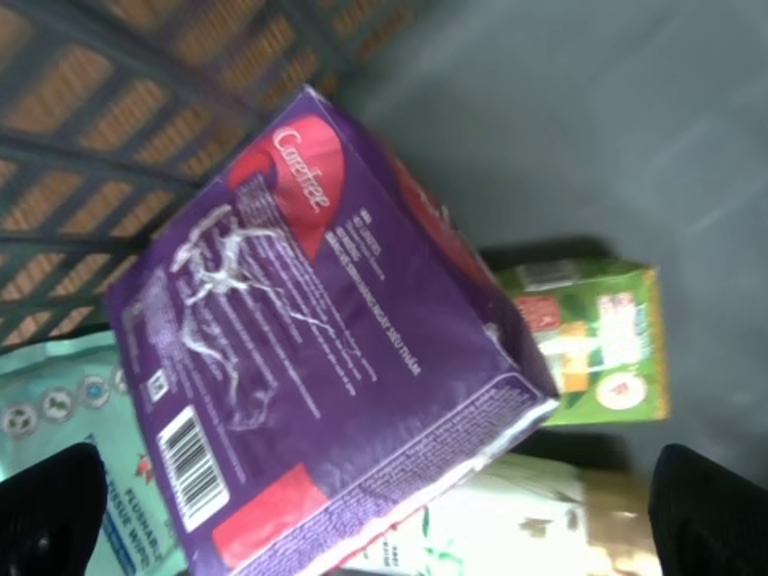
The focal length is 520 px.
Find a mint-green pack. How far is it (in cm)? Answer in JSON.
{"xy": [15, 408], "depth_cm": 19.6}
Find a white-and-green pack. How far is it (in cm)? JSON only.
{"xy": [543, 504], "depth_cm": 19.0}
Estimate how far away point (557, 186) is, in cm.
20.9
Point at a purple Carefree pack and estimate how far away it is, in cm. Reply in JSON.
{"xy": [319, 304], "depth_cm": 14.5}
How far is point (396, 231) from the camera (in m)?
0.139
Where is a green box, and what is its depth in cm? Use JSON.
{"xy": [607, 344], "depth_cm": 17.3}
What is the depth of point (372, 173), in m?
0.147
